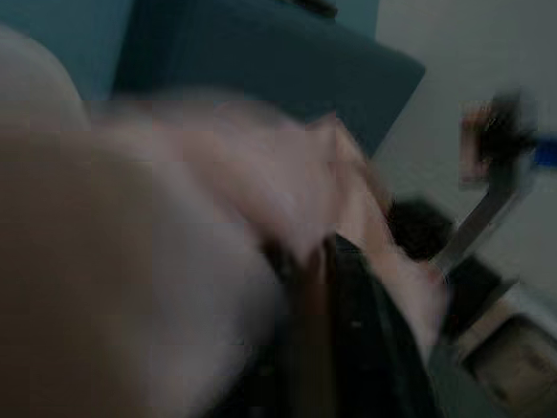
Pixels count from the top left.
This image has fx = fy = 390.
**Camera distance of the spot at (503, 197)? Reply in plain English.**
0.173 meters or so.

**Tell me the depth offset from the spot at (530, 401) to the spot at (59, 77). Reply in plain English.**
The spot at (59, 77) is 0.249 meters farther back.

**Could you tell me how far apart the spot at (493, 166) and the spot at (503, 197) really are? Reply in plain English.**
Best guess: 0.015 meters.

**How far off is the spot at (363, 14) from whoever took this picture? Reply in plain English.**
It's about 0.861 meters away.

